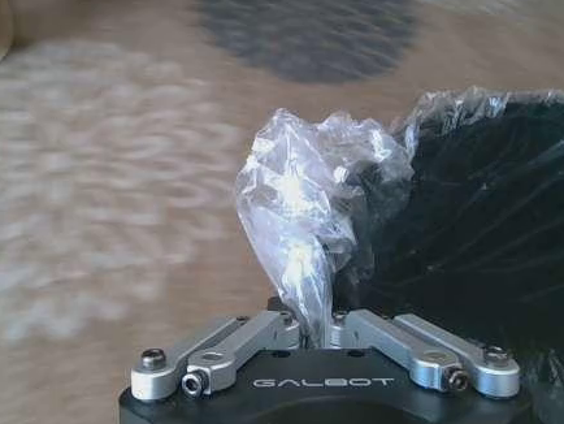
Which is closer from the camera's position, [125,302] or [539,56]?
[125,302]

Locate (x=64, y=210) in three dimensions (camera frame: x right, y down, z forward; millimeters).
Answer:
(-247, -2, 581)

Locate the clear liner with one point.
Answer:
(311, 199)

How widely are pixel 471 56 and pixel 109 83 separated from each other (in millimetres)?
558

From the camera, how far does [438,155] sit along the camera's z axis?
0.219 metres

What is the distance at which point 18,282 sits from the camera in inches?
20.80

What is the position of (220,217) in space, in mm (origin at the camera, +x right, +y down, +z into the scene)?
(-72, 6, 598)

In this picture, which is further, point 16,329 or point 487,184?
point 16,329

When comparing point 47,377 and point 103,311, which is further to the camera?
point 103,311

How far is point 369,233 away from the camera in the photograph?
20.2cm

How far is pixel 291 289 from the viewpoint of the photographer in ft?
0.576

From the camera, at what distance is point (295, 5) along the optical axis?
83.6 centimetres

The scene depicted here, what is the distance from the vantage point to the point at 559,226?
24.0 cm

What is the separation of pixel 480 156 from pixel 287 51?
0.592 metres

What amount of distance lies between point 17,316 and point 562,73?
2.764 ft

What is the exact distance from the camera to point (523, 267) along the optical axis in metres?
0.251

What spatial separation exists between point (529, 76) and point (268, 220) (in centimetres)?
76.2

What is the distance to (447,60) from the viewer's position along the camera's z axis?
80.0 centimetres
